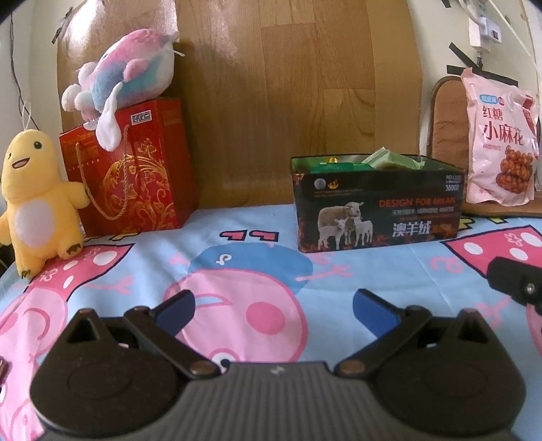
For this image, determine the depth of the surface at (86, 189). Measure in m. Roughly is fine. 0.30 metres.
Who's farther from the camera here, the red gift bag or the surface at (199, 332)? The red gift bag.
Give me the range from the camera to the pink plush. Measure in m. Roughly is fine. 0.23 metres.
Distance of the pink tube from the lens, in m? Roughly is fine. Not in view.
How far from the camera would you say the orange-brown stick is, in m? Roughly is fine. Can't see any orange-brown stick.
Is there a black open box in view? Yes.
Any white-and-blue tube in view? No.
